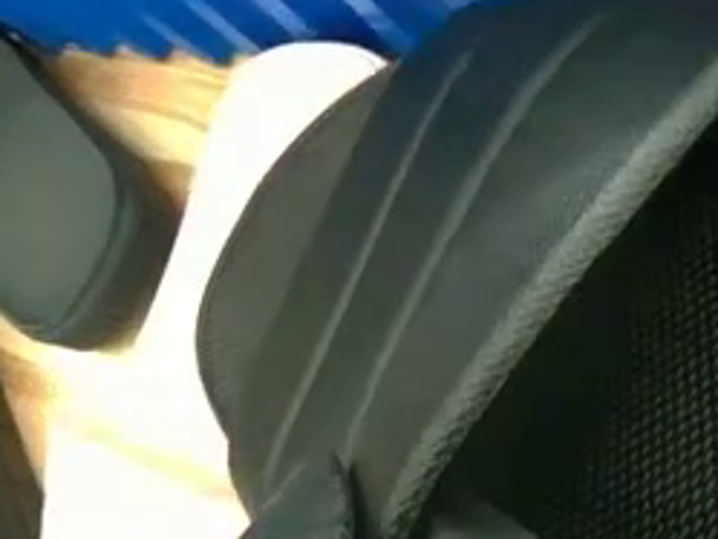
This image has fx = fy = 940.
Point (188, 281) to point (185, 477), how far?
(A) 0.13 meters
(B) 0.21 meters
(C) 0.08 meters
(D) 0.35 meters
(C)
Of point (59, 36) and point (292, 70), which sits deeper in the scene?
(A) point (59, 36)
(B) point (292, 70)
(A)
Which has the larger distance to the camera, point (702, 194) or point (154, 448)?
(A) point (154, 448)
(B) point (702, 194)
(A)
Do you think point (188, 281) or point (185, 477) is closer to the camera?
(A) point (188, 281)
(B) point (185, 477)
(B)
If you stretched a string from point (154, 448) straight to point (292, 70), how long would it be?
(A) 0.12 meters
(B) 0.06 meters
(A)
